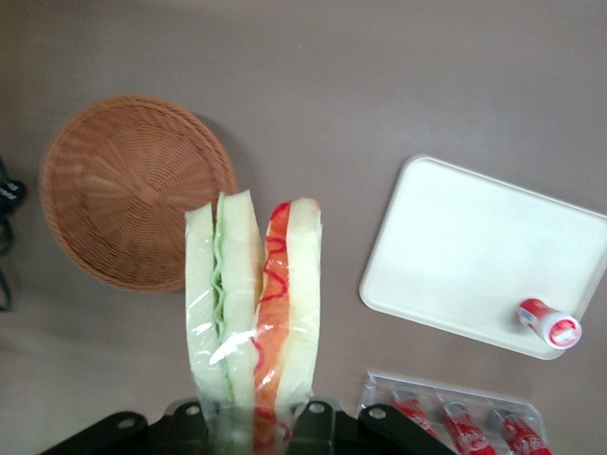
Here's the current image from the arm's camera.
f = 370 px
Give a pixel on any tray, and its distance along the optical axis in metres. (478, 255), 0.61 metres
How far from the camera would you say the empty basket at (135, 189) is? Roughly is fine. 0.59 metres.
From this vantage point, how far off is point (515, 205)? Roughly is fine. 0.60 metres.
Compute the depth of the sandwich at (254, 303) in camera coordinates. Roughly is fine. 0.13 metres.
